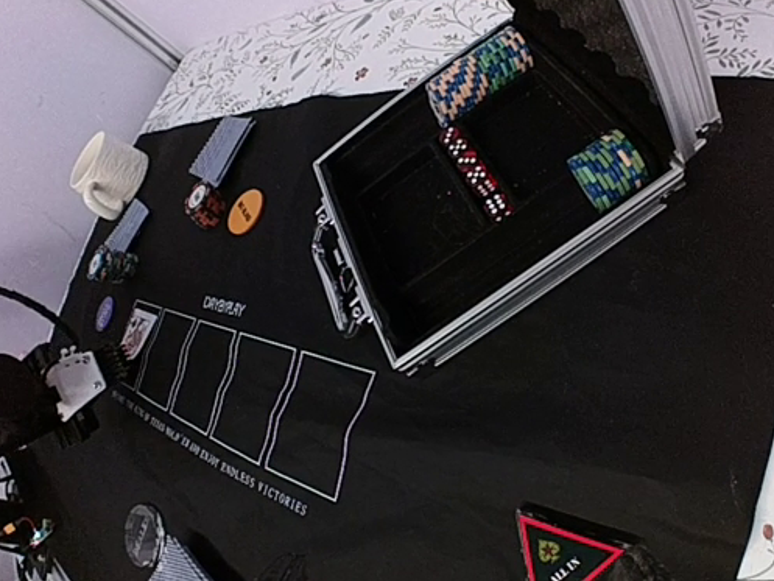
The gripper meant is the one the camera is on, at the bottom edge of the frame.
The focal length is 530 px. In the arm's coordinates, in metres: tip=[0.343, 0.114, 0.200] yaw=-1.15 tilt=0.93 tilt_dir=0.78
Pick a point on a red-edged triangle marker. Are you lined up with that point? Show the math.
Red-edged triangle marker: pixel (564, 559)
Where the gripper would land, going straight down: (620, 535)
Gap right in the image ≈ -0.029 m
Gap up in the image ≈ -0.011 m
Image right, in the arm's axes = (cos(yaw), sin(yaw)) = (cos(-1.15), sin(-1.15)) = (0.408, -0.913)
Image up, in the arm's axes = (-sin(yaw), cos(yaw)) = (0.913, 0.408)
Move = gap right · image right + gap up · image up = -0.029 · (0.408, -0.913) + (-0.011) · (0.913, 0.408) = (-0.022, 0.022) m
Target = tip + move = (0.343, 0.114) + (-0.022, 0.022) = (0.321, 0.136) m
Length of the move = √((-0.022)² + 0.022²) = 0.031 m
Lined up (within 0.02 m)? 0.031 ≥ 0.02, so no
